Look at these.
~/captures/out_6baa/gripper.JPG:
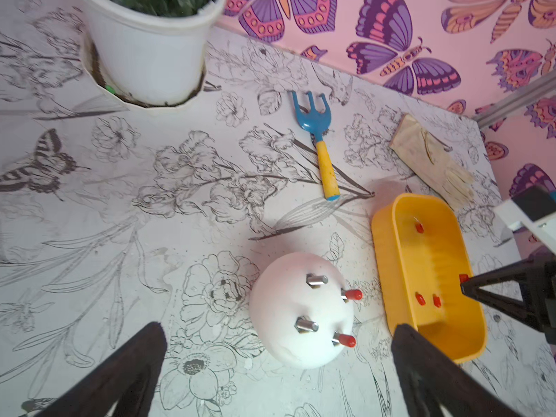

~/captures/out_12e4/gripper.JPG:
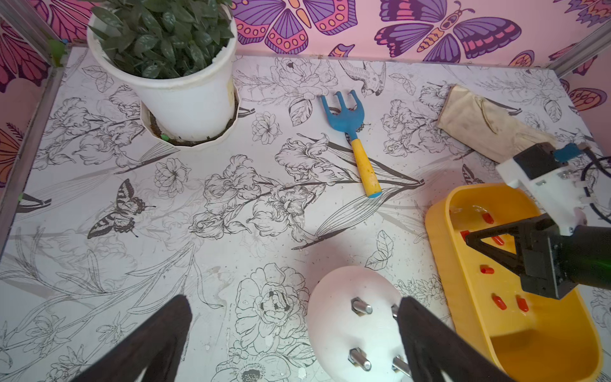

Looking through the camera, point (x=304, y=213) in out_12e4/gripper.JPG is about 0.353 meters away.
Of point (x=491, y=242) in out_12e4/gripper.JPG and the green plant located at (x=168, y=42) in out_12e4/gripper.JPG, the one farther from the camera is point (x=491, y=242) in out_12e4/gripper.JPG.
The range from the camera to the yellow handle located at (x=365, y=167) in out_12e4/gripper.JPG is 0.370 meters.
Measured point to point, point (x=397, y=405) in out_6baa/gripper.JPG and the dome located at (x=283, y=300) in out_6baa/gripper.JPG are 0.284 meters apart.
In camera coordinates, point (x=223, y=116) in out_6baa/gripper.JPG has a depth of 0.387 meters.
